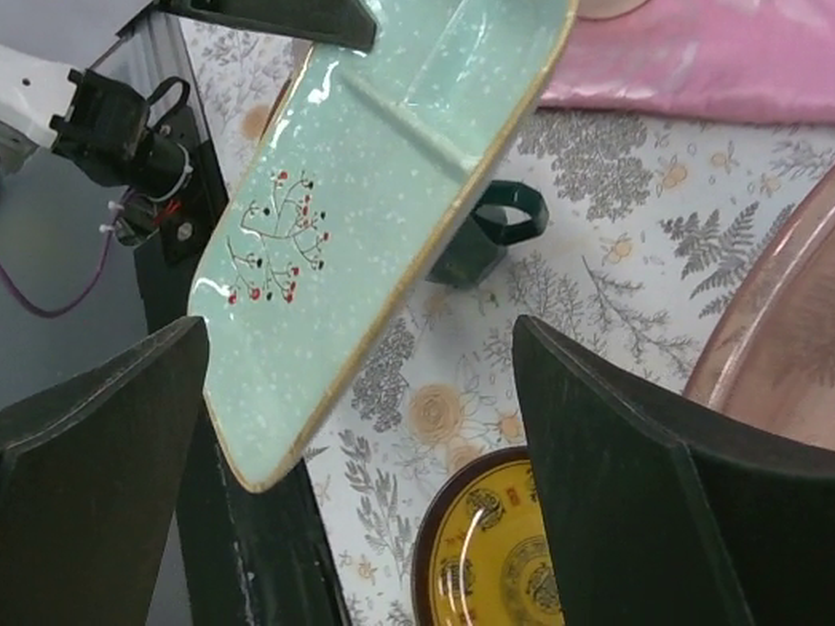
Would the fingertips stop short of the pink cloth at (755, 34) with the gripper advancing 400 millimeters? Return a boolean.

False

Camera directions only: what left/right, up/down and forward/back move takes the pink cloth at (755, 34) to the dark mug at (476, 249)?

Left: 176 millimeters; down: 135 millimeters; forward: 1 millimeter.

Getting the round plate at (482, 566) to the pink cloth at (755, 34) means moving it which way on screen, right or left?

Right.

